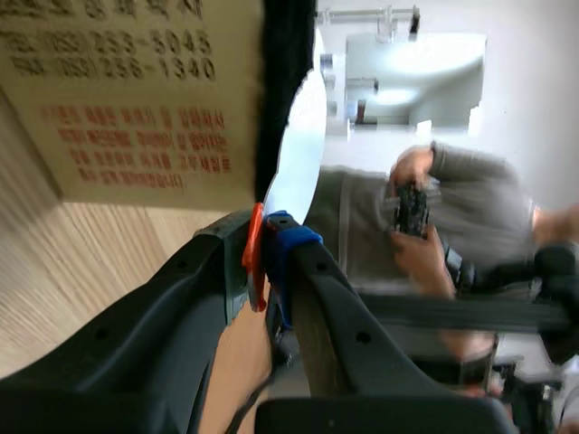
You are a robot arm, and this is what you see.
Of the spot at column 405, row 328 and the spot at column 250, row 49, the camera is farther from the spot at column 405, row 328.
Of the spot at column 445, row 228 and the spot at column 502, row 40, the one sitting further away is the spot at column 502, row 40.
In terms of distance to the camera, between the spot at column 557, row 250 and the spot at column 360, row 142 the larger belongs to the spot at column 360, row 142.
